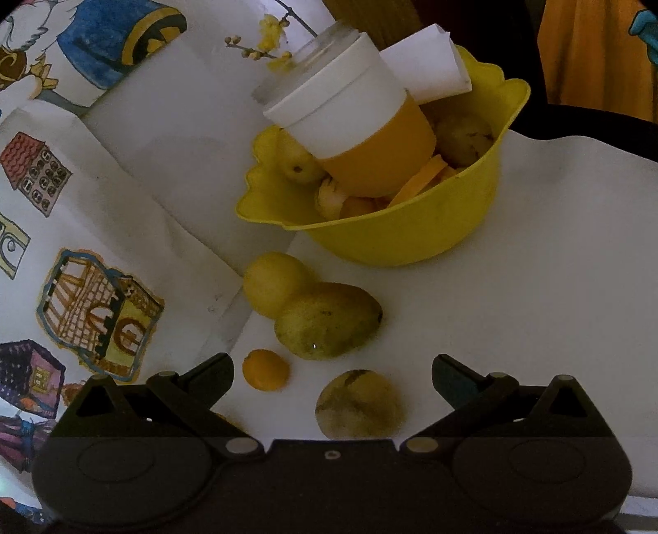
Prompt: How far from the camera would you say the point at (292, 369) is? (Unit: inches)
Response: about 9.3 in

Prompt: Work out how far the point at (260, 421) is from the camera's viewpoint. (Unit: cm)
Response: about 22.6 cm

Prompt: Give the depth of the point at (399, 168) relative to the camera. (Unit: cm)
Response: about 17.7 cm

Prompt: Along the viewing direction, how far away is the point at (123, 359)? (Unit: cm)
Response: about 19.3 cm

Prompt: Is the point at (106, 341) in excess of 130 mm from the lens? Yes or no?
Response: yes

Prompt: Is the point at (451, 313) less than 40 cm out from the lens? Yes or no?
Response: yes

